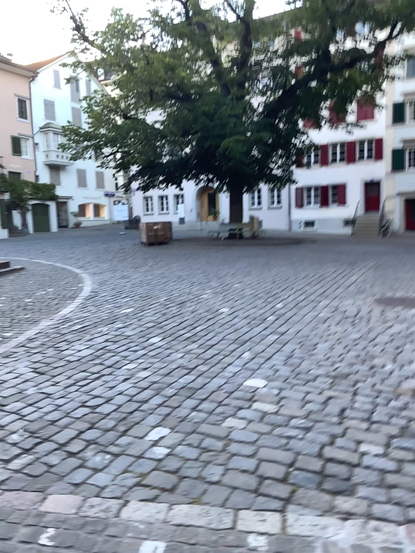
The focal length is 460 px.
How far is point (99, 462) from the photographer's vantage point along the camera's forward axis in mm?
2539

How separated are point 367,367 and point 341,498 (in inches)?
71.3

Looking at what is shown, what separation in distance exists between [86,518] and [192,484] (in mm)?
530

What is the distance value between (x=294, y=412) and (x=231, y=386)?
2.08 ft

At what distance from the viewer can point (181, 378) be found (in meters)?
3.77

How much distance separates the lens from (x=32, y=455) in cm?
263

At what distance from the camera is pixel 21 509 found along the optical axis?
2.13 meters

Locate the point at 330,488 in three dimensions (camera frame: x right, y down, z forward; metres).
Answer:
(0.60, 1.06, 2.24)

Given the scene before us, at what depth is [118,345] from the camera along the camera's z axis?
4.62 meters

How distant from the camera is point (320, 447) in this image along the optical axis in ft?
8.63

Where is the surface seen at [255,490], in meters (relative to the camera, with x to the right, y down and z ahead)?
(0.24, 1.07, 2.23)

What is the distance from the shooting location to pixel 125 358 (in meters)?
4.25

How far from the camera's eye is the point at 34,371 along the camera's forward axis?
393 centimetres

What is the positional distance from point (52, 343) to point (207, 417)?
228cm

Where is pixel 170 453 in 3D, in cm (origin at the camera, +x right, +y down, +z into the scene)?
(-20, 104, 261)

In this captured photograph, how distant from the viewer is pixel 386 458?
2488mm
